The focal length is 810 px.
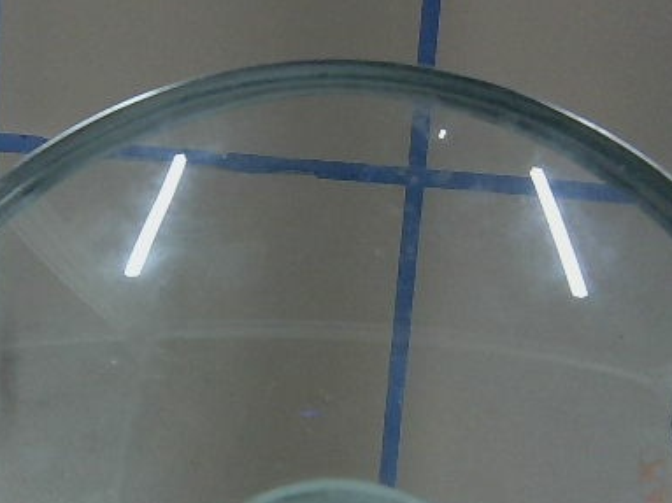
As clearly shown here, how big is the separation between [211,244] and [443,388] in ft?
0.512

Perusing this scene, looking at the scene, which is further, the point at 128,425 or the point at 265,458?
the point at 265,458

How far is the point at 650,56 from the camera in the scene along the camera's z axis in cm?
46.7

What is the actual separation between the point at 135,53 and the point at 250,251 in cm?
12.3

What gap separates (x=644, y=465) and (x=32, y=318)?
0.316 meters

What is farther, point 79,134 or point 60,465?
point 60,465

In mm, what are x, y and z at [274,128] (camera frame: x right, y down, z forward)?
(-33, -65, 438)

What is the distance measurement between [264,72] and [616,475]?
33.7 centimetres

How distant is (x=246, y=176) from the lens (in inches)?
17.20

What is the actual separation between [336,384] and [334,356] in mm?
17

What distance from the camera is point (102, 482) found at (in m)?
0.410

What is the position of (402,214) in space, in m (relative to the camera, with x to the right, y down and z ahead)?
(0.036, -0.020, 0.453)

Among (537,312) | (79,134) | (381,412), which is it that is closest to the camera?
(79,134)

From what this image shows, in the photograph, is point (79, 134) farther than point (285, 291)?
No

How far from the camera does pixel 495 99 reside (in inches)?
7.65

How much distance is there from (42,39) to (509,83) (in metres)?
0.254

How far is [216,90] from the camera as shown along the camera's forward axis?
188 mm

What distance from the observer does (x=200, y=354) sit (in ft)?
1.324

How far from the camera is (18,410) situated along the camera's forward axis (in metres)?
0.395

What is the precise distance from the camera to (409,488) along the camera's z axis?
18.25 inches

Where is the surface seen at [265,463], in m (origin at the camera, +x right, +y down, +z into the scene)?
(-0.038, 0.116, 0.435)

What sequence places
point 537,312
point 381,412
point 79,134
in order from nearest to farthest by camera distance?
point 79,134 → point 537,312 → point 381,412

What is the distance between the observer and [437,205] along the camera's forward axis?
17.77 inches
